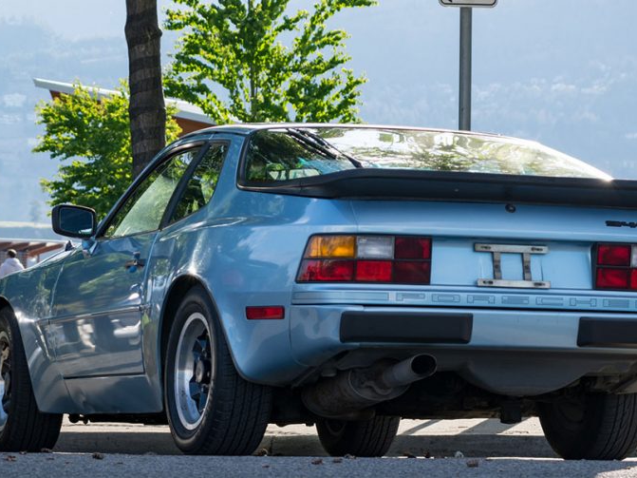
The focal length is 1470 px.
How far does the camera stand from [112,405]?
7219 millimetres

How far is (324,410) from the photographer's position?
243 inches

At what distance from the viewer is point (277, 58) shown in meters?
39.5

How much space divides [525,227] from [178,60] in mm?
33264

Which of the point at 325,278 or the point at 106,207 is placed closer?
the point at 325,278

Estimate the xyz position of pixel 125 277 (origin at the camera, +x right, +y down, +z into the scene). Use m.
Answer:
(-0.92, 0.18, 7.00)

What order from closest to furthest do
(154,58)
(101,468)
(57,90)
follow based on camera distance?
(101,468), (154,58), (57,90)

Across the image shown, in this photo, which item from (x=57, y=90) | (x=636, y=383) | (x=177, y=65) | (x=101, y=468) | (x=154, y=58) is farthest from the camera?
(x=57, y=90)

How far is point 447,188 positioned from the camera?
5.70 m

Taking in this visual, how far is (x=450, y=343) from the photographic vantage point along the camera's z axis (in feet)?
18.4

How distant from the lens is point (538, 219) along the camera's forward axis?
229 inches

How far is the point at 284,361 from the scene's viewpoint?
18.8 ft

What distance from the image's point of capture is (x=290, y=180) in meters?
5.90

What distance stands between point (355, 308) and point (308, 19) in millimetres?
34904

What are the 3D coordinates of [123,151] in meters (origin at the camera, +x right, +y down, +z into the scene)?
(-5.86, -2.63, 44.21)

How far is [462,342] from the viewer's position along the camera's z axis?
18.5 feet

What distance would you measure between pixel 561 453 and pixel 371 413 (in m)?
1.21

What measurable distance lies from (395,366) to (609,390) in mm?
1242

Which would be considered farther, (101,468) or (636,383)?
(636,383)

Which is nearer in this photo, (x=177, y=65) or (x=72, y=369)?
(x=72, y=369)

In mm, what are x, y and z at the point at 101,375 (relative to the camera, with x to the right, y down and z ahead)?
(-1074, 675, 7247)

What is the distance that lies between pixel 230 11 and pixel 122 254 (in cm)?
3000

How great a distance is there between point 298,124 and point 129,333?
1.26 metres
